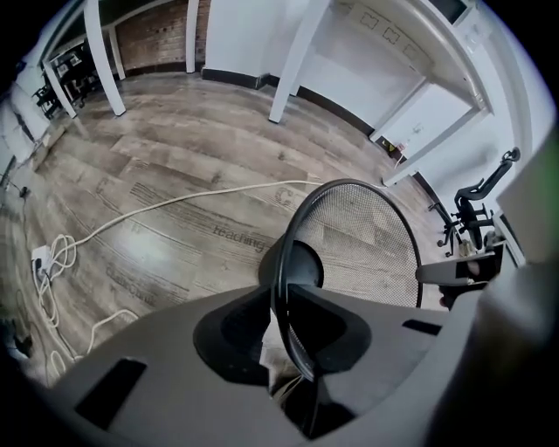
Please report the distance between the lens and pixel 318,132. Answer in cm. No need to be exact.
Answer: approximately 64 centimetres
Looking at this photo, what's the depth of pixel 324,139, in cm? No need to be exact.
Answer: approximately 63 centimetres
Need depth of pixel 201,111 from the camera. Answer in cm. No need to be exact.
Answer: approximately 45 centimetres
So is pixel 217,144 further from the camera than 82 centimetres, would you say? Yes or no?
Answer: no
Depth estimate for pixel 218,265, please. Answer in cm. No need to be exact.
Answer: approximately 31 centimetres
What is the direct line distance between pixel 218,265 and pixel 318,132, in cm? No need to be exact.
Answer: approximately 79 centimetres
